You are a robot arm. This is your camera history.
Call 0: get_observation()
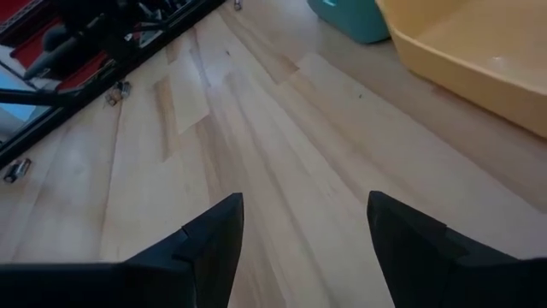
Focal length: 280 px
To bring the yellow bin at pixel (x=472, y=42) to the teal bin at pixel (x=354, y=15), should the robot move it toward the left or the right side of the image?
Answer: left
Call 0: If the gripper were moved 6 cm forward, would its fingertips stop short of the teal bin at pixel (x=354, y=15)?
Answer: yes
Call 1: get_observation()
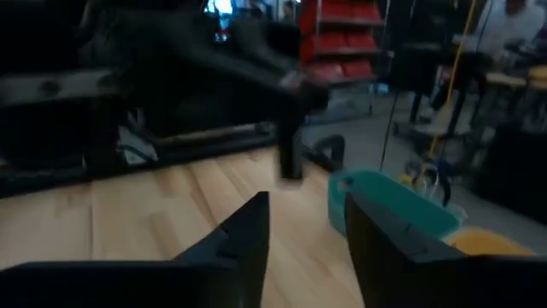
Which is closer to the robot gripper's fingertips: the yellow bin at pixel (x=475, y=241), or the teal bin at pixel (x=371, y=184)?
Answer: the yellow bin
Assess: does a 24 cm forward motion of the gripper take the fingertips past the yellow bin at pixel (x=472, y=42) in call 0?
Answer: yes
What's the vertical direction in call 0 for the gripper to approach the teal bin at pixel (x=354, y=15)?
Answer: up
